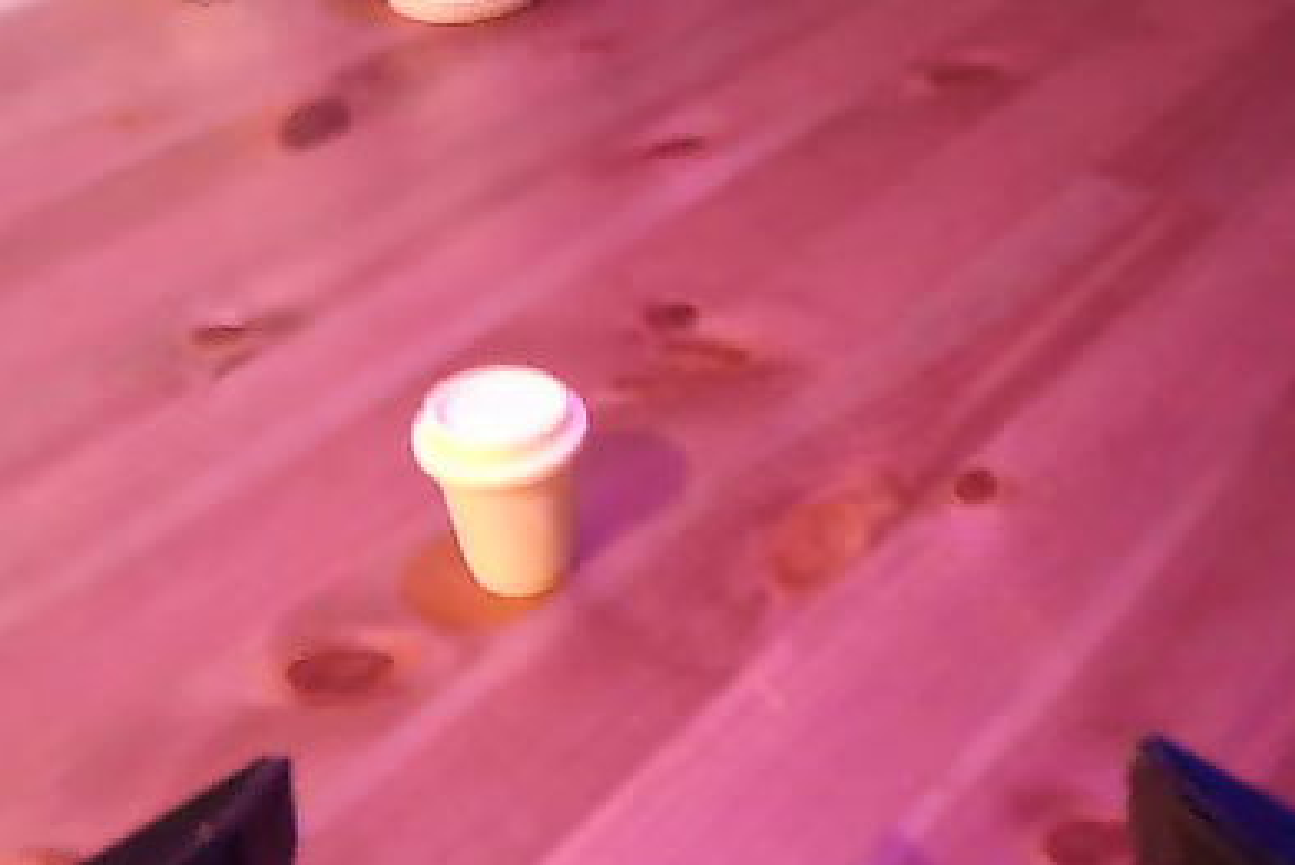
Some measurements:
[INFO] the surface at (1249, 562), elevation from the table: 0.0 cm
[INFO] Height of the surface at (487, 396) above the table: 4.3 cm
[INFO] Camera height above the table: 21.9 cm
